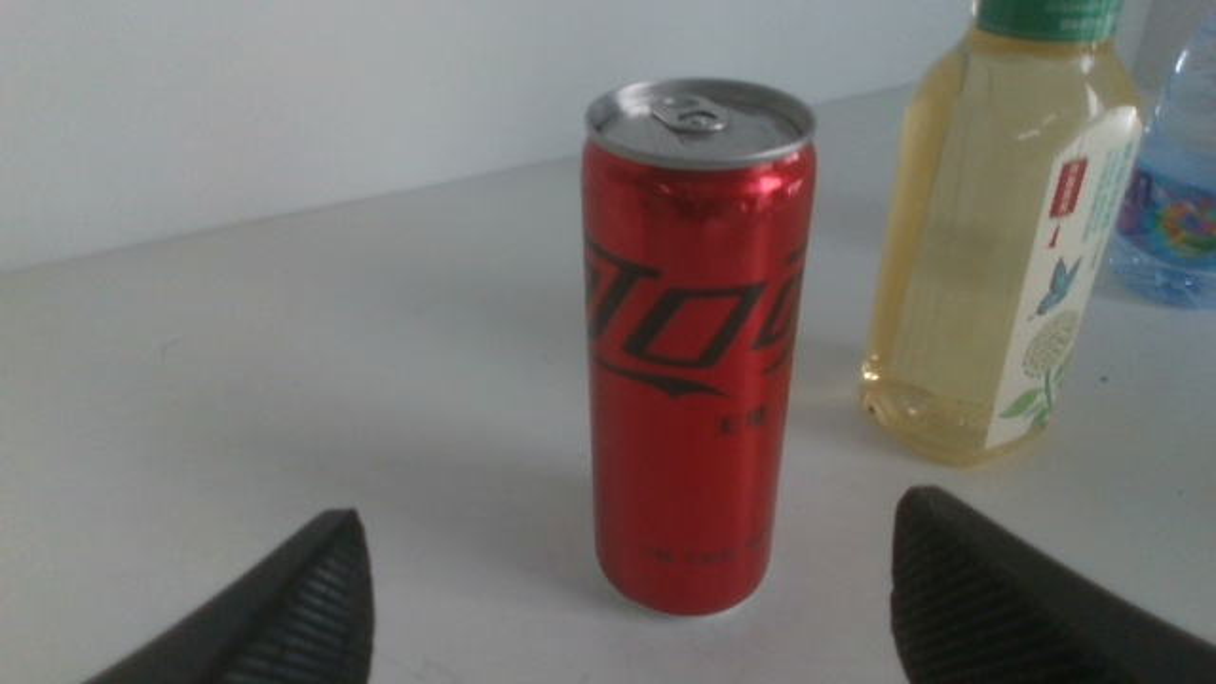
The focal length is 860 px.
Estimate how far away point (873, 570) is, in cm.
28.4
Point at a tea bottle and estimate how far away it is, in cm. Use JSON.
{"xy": [998, 227], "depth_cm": 27.5}
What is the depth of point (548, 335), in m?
0.403
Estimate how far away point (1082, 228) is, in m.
0.278
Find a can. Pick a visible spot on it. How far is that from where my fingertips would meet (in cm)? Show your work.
Where the fingertips would meet: pixel (645, 551), depth ≈ 11.9 cm
Can: pixel (698, 342), depth ≈ 20.2 cm
Forward = object depth − fingertip depth = 20.2 − 11.9 = 8.3 cm
Right of the fingertips ≈ 1.5 cm
Down from the fingertips ≈ -2.9 cm
Distance = √(forward² + right² + down²) = √(8.3² + 1.5² + (-2.9)²) = 8.9 cm
